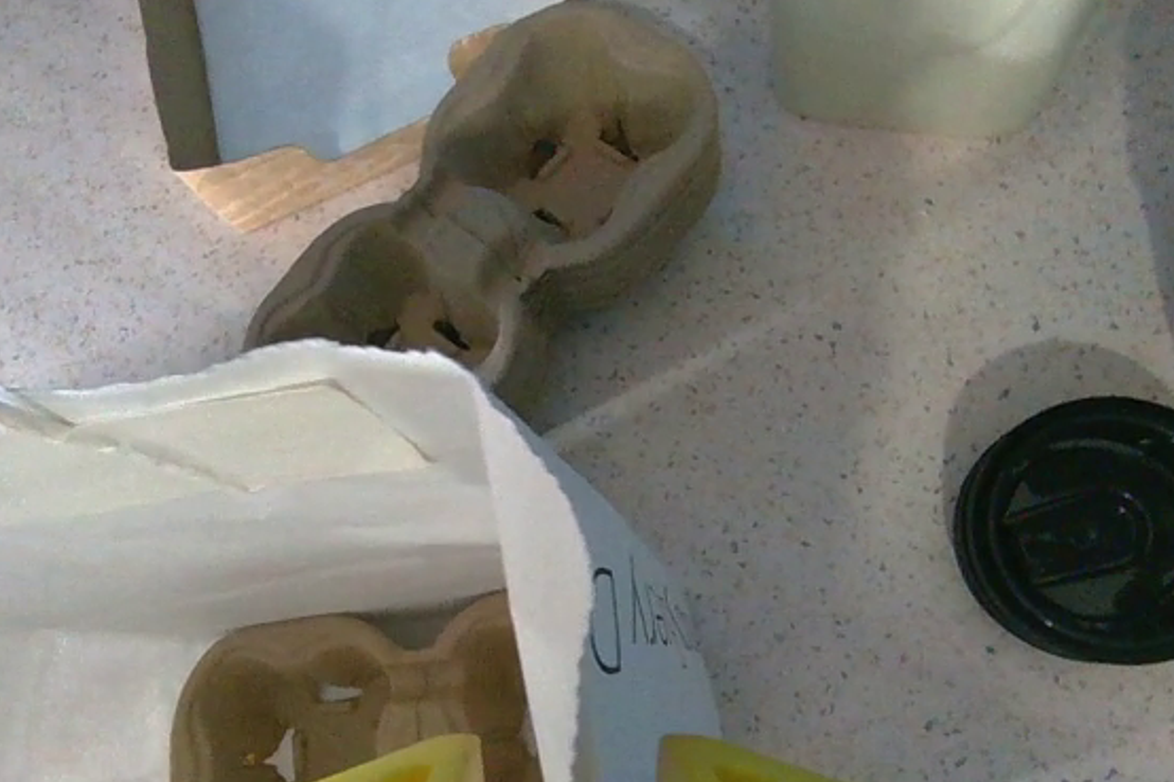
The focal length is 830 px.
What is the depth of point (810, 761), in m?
0.316
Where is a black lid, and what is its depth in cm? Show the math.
Location: (1092, 518)
Edges: (1092, 399), (1092, 660)
Apparent size = 660 - 399 = 261 px
Actual size ~ 8.8 cm
Depth = focal length * actual size / apparent size = 830 * 8.8 / 261 = 28.0 cm
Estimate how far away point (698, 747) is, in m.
0.085
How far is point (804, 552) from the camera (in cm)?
33.6
